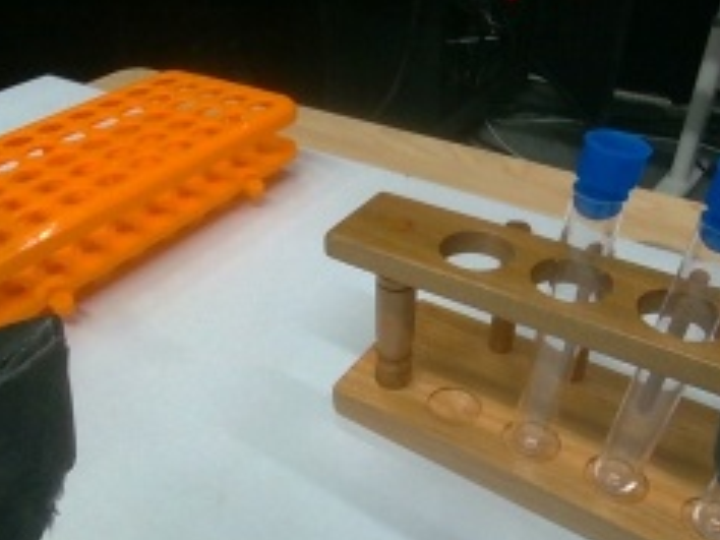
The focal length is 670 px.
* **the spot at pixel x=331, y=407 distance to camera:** 0.268 metres
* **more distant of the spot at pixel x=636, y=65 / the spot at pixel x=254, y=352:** the spot at pixel x=636, y=65
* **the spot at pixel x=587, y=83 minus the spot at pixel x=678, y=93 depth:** -0.334 metres
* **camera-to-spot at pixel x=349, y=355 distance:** 0.294 metres
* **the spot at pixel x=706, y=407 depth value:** 0.245 metres
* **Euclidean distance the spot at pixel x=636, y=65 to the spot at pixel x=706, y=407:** 2.063 metres
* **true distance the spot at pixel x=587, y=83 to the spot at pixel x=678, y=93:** 0.509 metres
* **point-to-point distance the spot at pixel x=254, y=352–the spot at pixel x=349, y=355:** 0.043 metres
